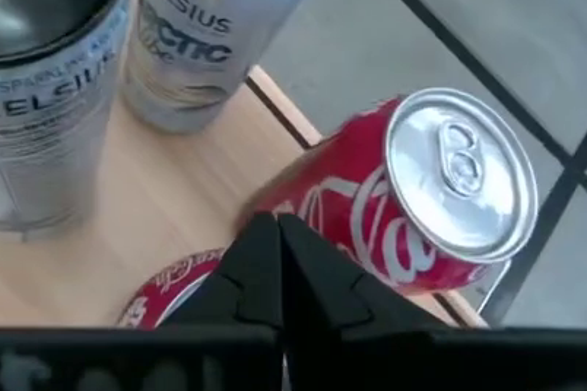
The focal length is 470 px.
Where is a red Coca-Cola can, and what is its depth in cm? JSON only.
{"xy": [411, 187], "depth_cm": 13.3}
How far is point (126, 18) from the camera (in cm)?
9.1
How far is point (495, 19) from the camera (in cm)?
176.1
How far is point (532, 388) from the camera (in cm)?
3.4
